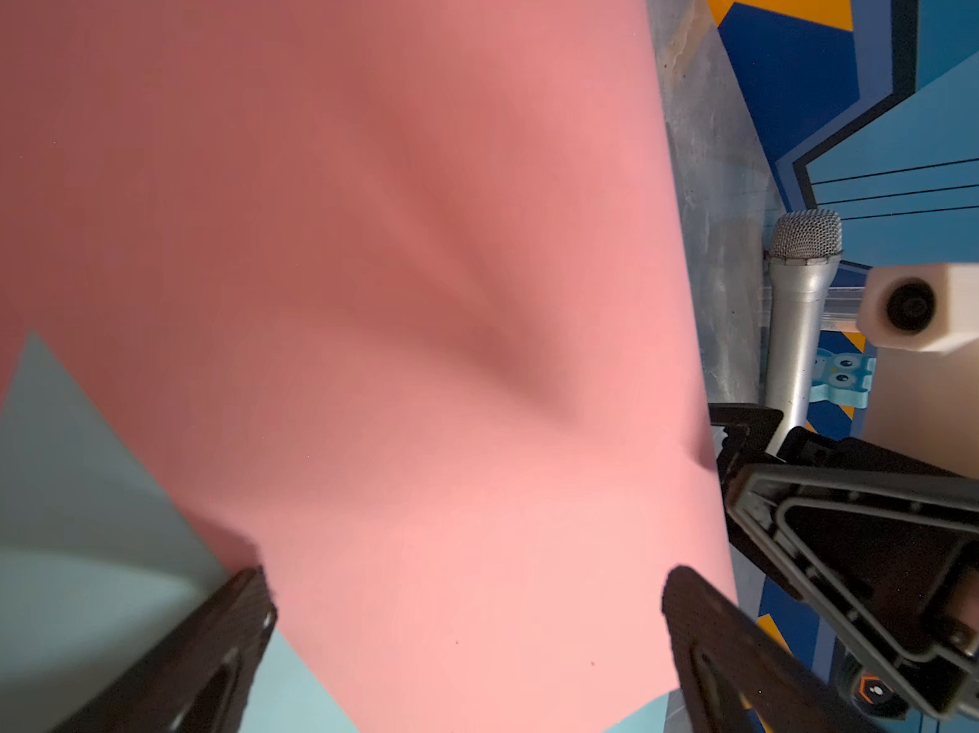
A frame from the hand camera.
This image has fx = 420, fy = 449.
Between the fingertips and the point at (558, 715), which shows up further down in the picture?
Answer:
the point at (558, 715)
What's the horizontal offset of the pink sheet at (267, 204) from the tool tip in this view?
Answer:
left by 4.3 centimeters
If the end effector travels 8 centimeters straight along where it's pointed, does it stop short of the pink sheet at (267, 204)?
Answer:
no
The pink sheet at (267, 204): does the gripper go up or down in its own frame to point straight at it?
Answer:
up
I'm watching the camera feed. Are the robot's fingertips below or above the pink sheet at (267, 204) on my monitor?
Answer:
below
